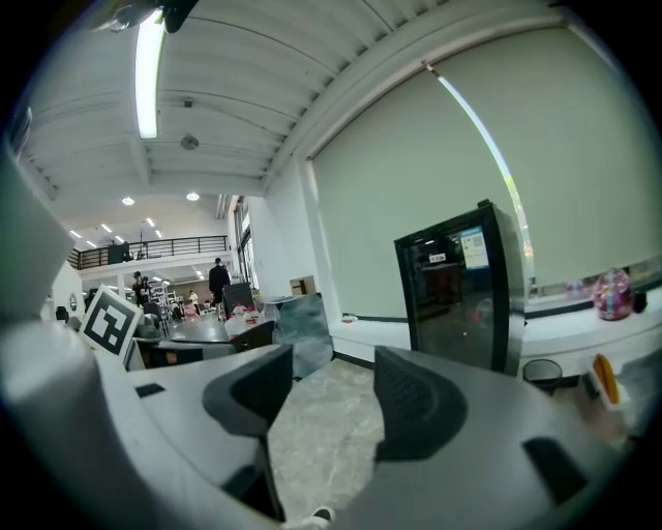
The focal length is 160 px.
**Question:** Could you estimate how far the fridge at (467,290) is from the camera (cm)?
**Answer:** 37

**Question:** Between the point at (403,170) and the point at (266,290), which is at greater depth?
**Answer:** point at (266,290)

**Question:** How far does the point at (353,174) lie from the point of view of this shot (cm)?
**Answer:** 144

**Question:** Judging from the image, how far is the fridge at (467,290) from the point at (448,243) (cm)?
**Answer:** 15

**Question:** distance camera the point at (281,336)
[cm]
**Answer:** 138

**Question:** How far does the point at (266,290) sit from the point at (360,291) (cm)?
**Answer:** 216

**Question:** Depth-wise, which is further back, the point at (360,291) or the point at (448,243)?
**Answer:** point at (360,291)

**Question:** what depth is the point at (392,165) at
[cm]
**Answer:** 114

